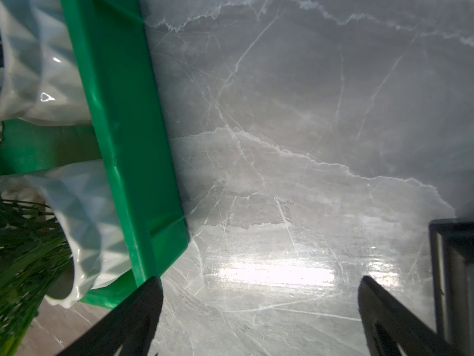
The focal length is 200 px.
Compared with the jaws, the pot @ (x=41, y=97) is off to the left.
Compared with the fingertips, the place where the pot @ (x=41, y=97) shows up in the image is higher.
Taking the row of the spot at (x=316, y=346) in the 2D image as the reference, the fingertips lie above it.
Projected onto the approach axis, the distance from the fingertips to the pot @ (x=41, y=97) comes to 2.4 inches.
